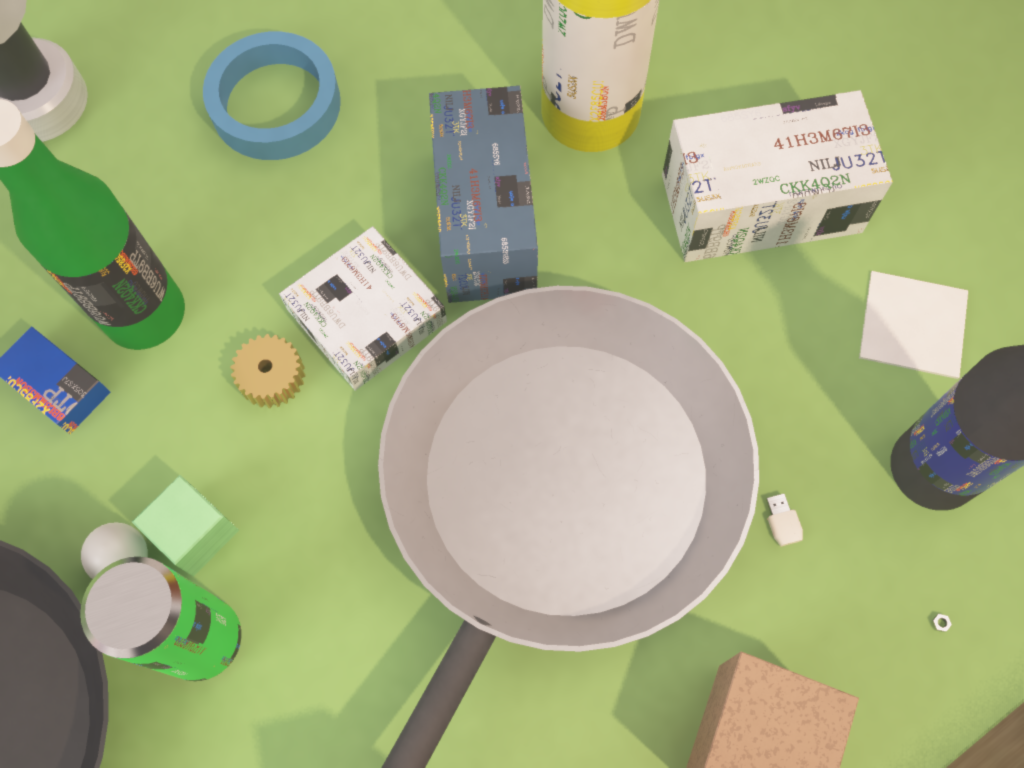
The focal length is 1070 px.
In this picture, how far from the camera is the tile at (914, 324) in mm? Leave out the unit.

752

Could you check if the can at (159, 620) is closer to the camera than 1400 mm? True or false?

True.

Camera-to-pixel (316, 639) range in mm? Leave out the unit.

684

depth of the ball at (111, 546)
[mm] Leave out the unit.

668

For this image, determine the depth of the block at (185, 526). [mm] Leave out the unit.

670

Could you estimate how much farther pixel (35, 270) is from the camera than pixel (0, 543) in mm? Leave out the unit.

117

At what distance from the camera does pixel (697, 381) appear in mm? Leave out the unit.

715

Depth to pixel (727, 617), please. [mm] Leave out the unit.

685

